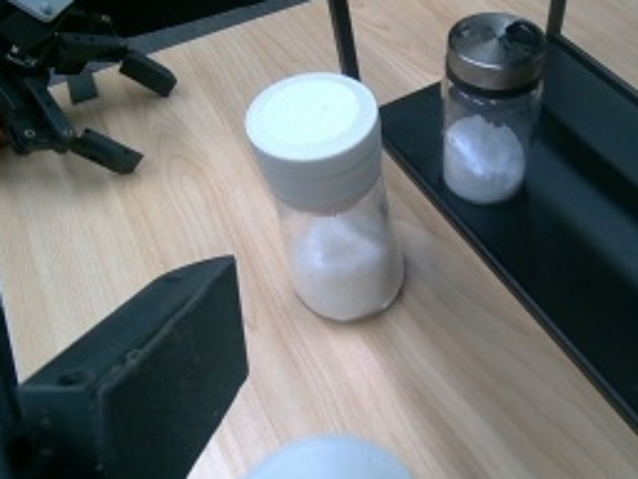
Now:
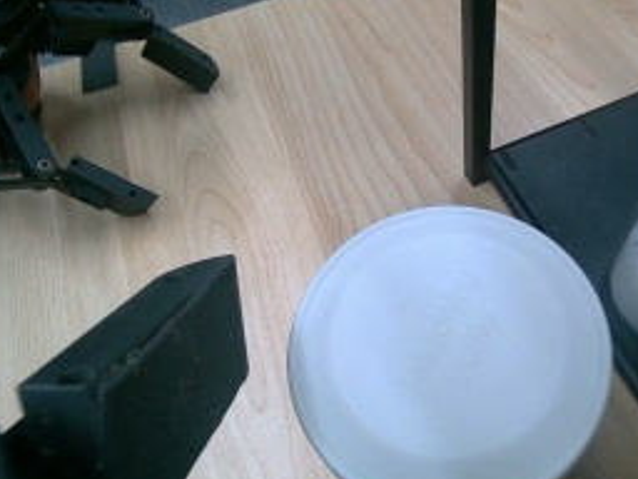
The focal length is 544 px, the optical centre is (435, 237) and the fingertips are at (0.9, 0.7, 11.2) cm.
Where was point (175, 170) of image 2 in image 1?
[150, 146]
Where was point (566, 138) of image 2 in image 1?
[417, 100]
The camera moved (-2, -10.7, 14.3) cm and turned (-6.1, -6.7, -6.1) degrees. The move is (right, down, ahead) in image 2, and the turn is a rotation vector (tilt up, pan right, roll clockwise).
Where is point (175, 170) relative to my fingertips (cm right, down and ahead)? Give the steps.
Same point in image 1: (150, 146)
Lens distortion: small
Corrected for the turn = (150, 146) rotated by (6.1, 6.7, 6.1) degrees = (234, 65)
Parallax in y = 65 - 170 = -105 px
Pixels from centre = 65 - 237 = -172 px
Depth = (focal length * move down - pixels from centre * move ahead) / parallax = (544 * (-10.7) - (-172) * 14.3) / (-105) = (-5820.8 - (-2459.6)) / (-105) = -3361.2 / (-105) = 32.0 cm
Right of the camera = (x - centre x) * depth / focal length = (175 - 435) * 32.0 / 544 = -15.3 cm
Down from the camera = (y - centre y) * depth / focal length = (170 - 237) * 32.0 / 544 = -3.9 cm
Offset = (right, down, depth) - fingertips = (-15.3, -3.9, 32.0) - (0.9, 0.7, 11.2) = (-16.2, -4.6, 20.8) cm
If I closed now, would that point be between the fingertips? no
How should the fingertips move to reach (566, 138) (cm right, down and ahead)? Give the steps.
Same point in image 1: (417, 100)
Lens distortion: small
Corrected for the turn = (417, 100) rotated by (6.1, 6.7, 6.1) degrees = (500, 38)
Parallax in y = 38 - 138 = -100 px
Pixels from centre = 38 - 237 = -199 px
Depth = (focal length * move down - pixels from centre * move ahead) / parallax = (544 * (-10.7) - (-199) * 14.3) / (-100) = (-5820.8 - (-2845.7)) / (-100) = -2975.1 / (-100) = 29.8 cm
Right of the camera = (x - centre x) * depth / focal length = (566 - 435) * 29.8 / 544 = 7.2 cm
Down from the camera = (y - centre y) * depth / focal length = (138 - 237) * 29.8 / 544 = -5.4 cm
Offset = (right, down, depth) - fingertips = (7.2, -5.4, 29.8) - (0.9, 0.7, 11.2) = (6.3, -6.1, 18.6) cm
If I closed now, would that point be between the fingertips? no
